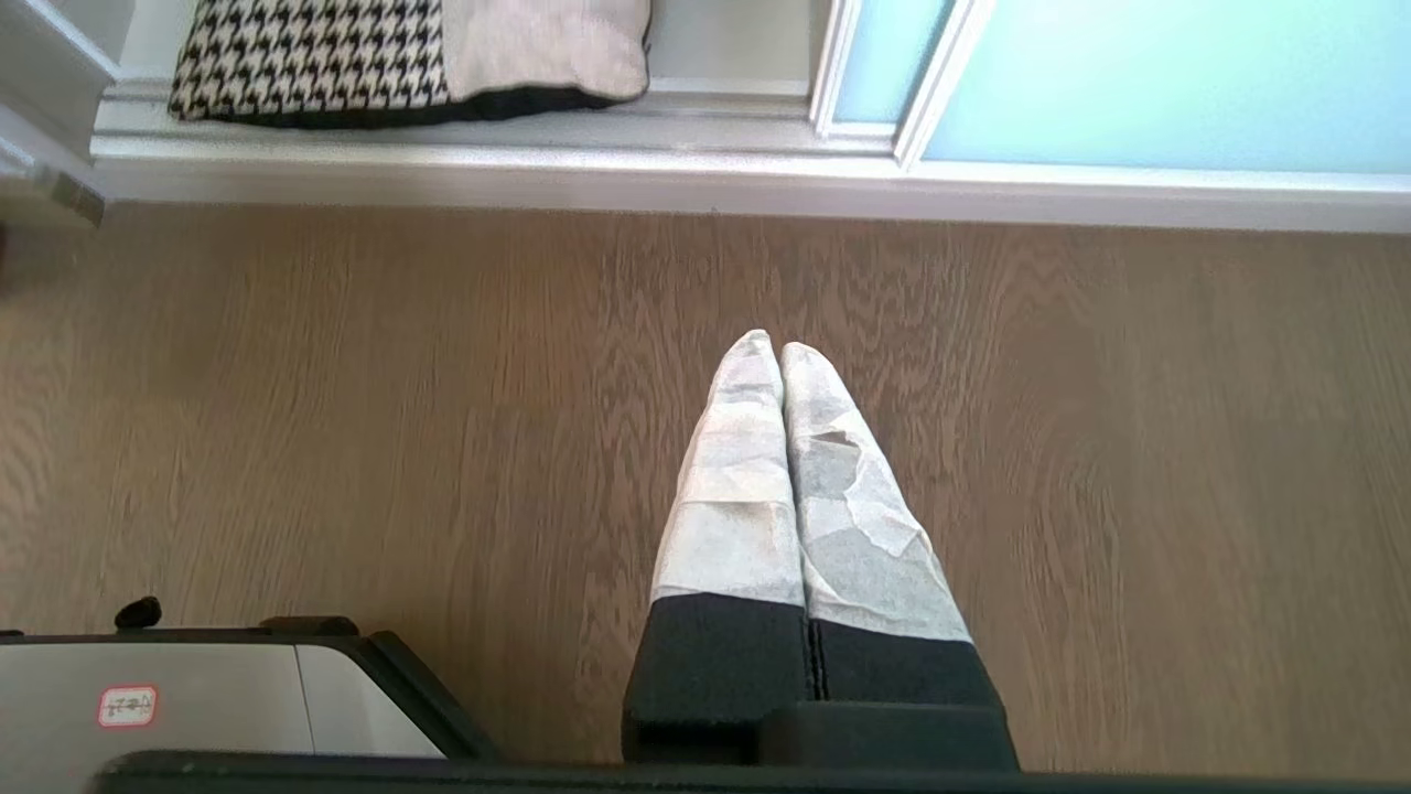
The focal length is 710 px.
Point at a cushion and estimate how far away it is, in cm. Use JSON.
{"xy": [420, 55], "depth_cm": 60.3}
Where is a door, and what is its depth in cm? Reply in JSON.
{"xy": [1159, 76], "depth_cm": 56.5}
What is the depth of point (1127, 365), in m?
0.724
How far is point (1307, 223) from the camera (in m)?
0.750
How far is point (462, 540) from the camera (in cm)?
68.0
